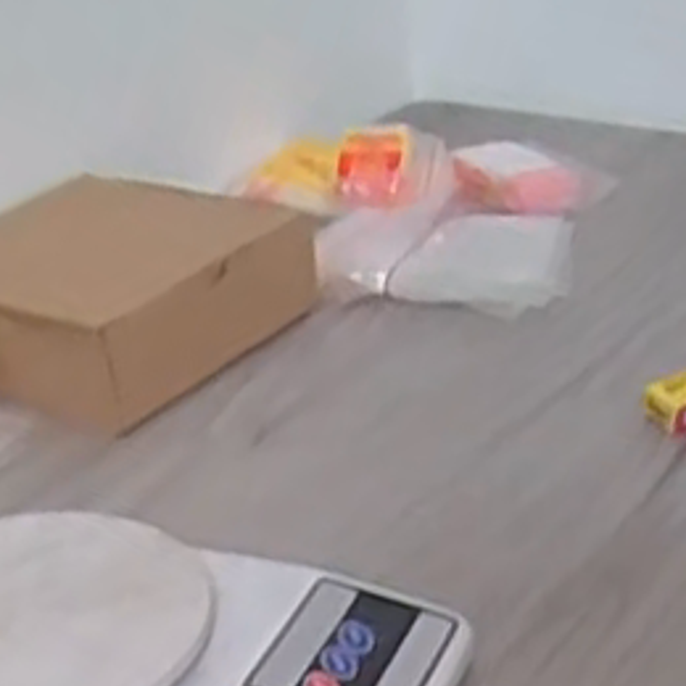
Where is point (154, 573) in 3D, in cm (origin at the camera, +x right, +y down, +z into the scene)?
(-6.7, 8.2, 55.2)

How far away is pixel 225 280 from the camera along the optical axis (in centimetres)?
74.4

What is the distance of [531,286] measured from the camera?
0.81 meters

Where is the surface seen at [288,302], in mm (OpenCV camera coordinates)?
(-28, -21, 812)

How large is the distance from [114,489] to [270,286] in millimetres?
154

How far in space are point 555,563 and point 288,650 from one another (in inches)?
4.84

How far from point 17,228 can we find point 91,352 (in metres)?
0.11

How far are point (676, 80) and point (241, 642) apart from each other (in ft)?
1.73

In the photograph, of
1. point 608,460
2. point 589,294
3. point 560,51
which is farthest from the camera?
point 560,51

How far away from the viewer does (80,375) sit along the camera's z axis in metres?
0.74

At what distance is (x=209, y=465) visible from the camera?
2.234 ft

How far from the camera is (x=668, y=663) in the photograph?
21.02 inches

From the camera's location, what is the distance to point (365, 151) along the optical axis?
0.94 meters

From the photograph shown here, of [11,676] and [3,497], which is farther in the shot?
[3,497]

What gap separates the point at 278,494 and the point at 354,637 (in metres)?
0.14

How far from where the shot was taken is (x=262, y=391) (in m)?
0.72

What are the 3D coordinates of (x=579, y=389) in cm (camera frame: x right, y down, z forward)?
(10.9, 2.2, 72.1)

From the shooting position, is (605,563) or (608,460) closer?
(605,563)

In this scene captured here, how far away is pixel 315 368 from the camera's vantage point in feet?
2.42

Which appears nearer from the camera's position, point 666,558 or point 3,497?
point 666,558

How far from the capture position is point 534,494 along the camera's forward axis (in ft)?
2.13

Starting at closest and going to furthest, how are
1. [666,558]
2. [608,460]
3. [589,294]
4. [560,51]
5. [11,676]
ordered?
[11,676], [666,558], [608,460], [589,294], [560,51]

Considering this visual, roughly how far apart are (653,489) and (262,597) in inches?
7.04
